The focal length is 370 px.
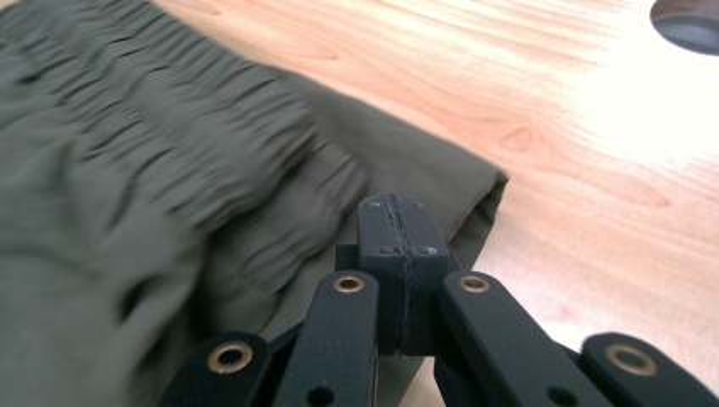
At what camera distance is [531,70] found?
17.5 centimetres

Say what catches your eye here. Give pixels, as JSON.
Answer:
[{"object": "raised waistband", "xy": [170, 144]}]

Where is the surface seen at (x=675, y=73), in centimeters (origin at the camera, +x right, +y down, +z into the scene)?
(13.8, -5.6, 16.0)

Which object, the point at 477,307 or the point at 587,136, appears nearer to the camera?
the point at 477,307

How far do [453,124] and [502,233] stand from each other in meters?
0.056

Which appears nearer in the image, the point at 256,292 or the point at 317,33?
the point at 256,292

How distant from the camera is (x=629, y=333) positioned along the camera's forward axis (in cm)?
11.9

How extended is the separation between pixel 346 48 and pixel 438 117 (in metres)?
0.072

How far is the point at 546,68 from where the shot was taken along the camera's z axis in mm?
174

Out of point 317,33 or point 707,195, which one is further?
point 317,33

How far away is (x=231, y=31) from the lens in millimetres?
230

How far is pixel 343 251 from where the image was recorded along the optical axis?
0.087 m

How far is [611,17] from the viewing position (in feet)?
0.593

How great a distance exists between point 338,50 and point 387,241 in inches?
6.12

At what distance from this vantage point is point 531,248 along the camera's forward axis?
13.7 centimetres

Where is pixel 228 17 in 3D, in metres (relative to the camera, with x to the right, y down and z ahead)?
(-0.085, -0.120, 0.238)

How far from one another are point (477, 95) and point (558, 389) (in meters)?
0.150

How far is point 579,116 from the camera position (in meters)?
0.159
